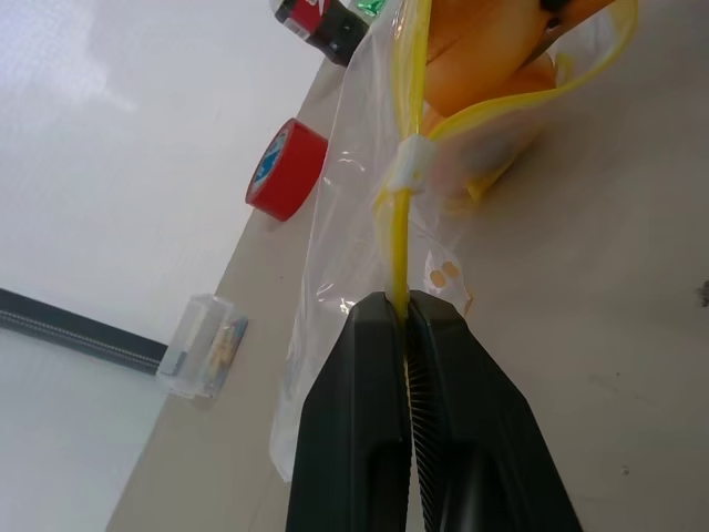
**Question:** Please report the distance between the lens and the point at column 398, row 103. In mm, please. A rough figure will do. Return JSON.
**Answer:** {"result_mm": 96}

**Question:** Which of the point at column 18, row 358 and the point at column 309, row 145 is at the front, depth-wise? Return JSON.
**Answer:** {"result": "point at column 309, row 145"}

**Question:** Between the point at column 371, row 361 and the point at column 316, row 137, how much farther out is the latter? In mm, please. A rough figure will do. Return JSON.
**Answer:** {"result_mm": 409}

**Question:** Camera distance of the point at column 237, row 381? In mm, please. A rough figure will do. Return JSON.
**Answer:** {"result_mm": 410}

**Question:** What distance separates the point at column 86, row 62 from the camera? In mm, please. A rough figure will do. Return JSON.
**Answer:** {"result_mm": 700}

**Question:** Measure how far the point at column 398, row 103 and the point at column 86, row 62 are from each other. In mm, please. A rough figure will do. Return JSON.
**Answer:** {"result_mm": 809}

